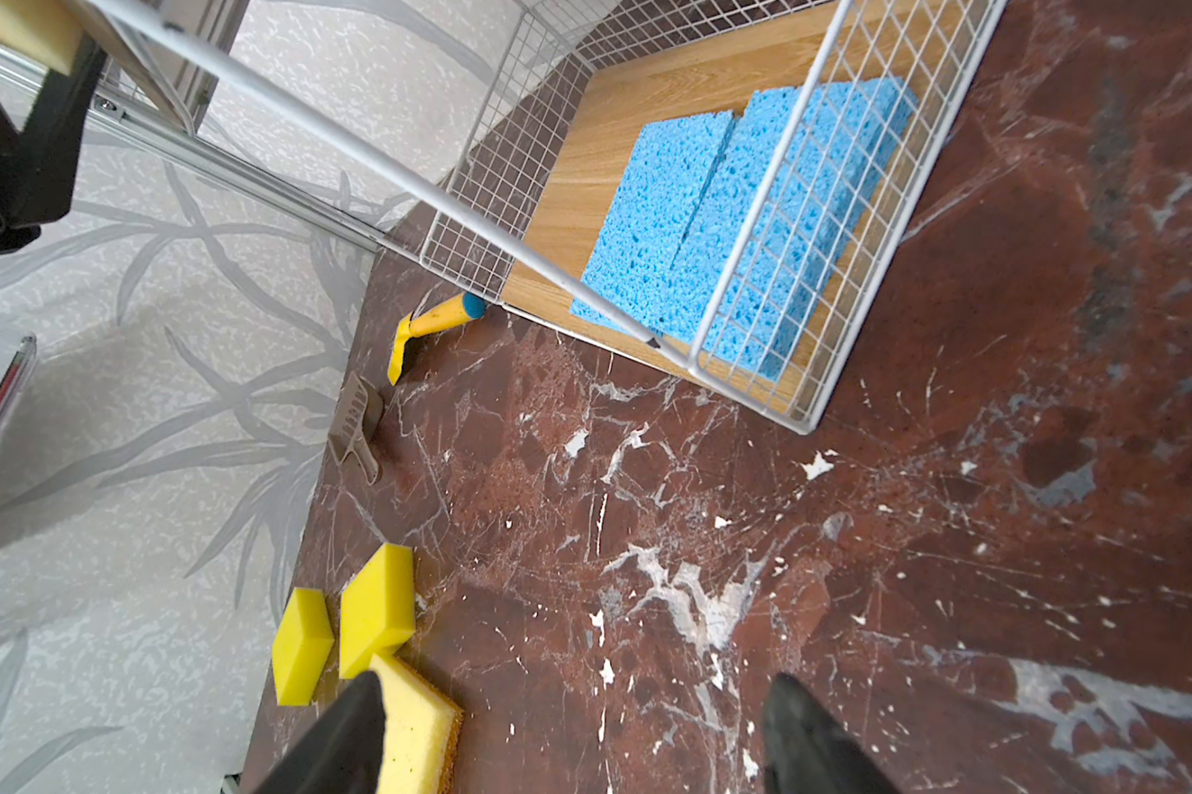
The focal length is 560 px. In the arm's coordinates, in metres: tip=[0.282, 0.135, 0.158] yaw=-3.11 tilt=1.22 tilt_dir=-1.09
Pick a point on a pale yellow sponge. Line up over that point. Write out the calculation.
Pale yellow sponge: pixel (419, 713)
Spot straight below the gripper: (920, 711)
Gap right in the picture ≈ -0.297 m
Gap up in the picture ≈ 0.008 m
Picture right, in the arm's axes = (cos(yaw), sin(yaw)) = (cos(-3.11), sin(-3.11)) = (-1.000, -0.032)
Picture up, in the arm's axes = (-sin(yaw), cos(yaw)) = (0.032, -1.000)
Move = gap right × picture right + gap up × picture up = -0.297 × (-1.000, -0.032) + 0.008 × (0.032, -1.000) = (0.297, 0.002) m
Goal = tip + move = (0.282, 0.135) + (0.297, 0.002) = (0.579, 0.137) m
Length of the move = √(0.297² + 0.002²) = 0.297 m
Lined up to begin with (within 0.02 m)? 0.297 ≥ 0.02, so no
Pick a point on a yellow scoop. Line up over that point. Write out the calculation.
Yellow scoop: pixel (463, 309)
Spot straight below the gripper: (920, 711)
Gap right in the picture ≈ -0.278 m
Gap up in the picture ≈ 0.303 m
Picture right, in the arm's axes = (cos(yaw), sin(yaw)) = (cos(-3.11), sin(-3.11)) = (-1.000, -0.032)
Picture up, in the arm's axes = (-sin(yaw), cos(yaw)) = (0.032, -1.000)
Move = gap right × picture right + gap up × picture up = -0.278 × (-1.000, -0.032) + 0.303 × (0.032, -1.000) = (0.288, -0.294) m
Goal = tip + move = (0.282, 0.135) + (0.288, -0.294) = (0.570, -0.159) m
Length of the move = √(0.288² + (-0.294)²) = 0.412 m
Lined up to begin with (within 0.02 m)? 0.412 ≥ 0.02, so no
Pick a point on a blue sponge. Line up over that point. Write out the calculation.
Blue sponge: pixel (677, 152)
Spot straight below the gripper: (920, 711)
Gap right in the picture ≈ -0.034 m
Gap up in the picture ≈ 0.260 m
Picture right, in the arm's axes = (cos(yaw), sin(yaw)) = (cos(-3.11), sin(-3.11)) = (-1.000, -0.032)
Picture up, in the arm's axes = (-sin(yaw), cos(yaw)) = (0.032, -1.000)
Move = gap right × picture right + gap up × picture up = -0.034 × (-1.000, -0.032) + 0.260 × (0.032, -1.000) = (0.042, -0.259) m
Goal = tip + move = (0.282, 0.135) + (0.042, -0.259) = (0.324, -0.124) m
Length of the move = √(0.042² + (-0.259)²) = 0.262 m
Lined up to begin with (within 0.02 m)? 0.262 ≥ 0.02, so no
